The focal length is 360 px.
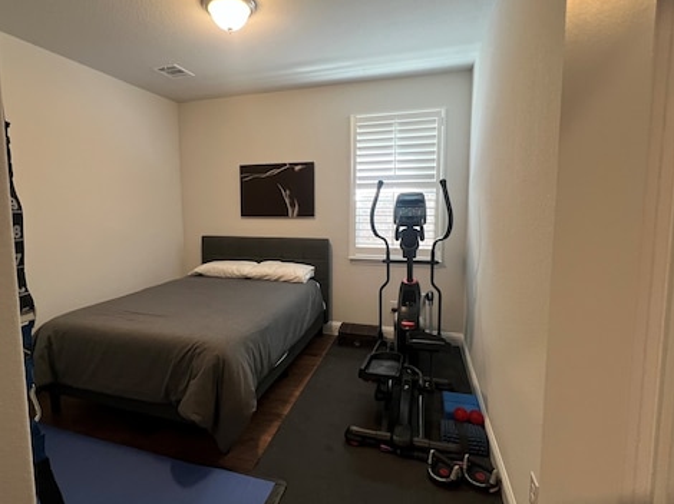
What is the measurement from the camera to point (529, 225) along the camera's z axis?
4.92ft

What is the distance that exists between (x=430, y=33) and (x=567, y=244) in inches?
95.8

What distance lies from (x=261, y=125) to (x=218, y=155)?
0.63 meters

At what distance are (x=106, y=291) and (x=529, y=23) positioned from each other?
3618 millimetres

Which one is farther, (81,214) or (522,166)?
(81,214)

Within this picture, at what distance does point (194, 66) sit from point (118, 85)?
0.88 m

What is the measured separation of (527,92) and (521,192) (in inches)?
16.2

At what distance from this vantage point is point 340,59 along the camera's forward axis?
2.95 m

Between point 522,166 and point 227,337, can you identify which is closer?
point 522,166

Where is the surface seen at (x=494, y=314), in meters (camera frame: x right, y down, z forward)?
(0.86, 0.35, 2.16)

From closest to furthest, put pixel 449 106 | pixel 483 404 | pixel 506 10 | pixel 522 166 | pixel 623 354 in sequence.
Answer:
pixel 623 354 → pixel 522 166 → pixel 506 10 → pixel 483 404 → pixel 449 106

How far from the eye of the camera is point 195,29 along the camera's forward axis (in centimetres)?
230

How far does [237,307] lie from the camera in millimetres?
2572

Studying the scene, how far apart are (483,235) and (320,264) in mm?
1708

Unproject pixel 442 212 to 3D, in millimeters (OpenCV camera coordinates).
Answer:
(977, -386, 3568)

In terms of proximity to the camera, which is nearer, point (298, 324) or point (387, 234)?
point (298, 324)

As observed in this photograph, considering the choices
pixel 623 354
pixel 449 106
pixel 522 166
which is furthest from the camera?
pixel 449 106

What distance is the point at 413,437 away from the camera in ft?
7.04

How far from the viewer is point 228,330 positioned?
2.10 m

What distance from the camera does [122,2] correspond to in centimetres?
194

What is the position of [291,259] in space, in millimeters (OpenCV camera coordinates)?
(-509, 77, 3819)

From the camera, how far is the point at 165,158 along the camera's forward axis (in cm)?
385

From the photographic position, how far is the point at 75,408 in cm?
235
